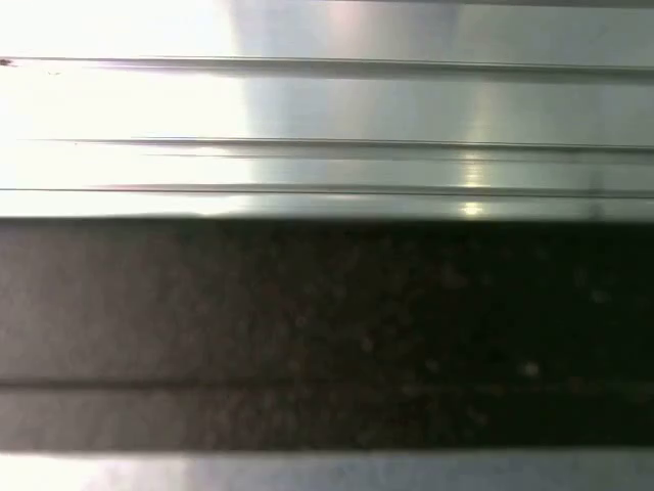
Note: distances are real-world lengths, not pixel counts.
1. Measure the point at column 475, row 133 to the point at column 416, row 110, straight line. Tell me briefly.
Best guess: 3cm.
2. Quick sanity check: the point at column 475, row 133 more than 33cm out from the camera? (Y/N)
N
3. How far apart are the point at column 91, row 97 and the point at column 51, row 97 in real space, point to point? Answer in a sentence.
My estimate is 2cm.
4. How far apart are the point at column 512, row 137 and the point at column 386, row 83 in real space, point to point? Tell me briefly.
About 7cm.
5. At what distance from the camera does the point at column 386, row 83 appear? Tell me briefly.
Looks like 20cm.
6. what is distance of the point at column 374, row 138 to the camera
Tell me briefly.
Approximately 20cm.
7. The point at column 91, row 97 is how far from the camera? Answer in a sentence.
The depth is 20cm.
